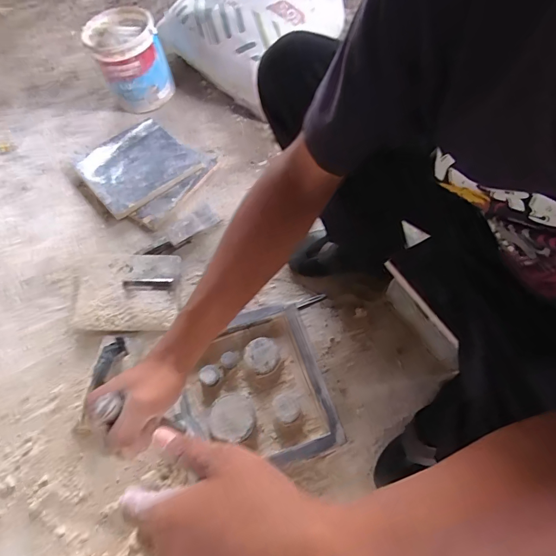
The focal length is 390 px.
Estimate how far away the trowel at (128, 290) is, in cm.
81.3
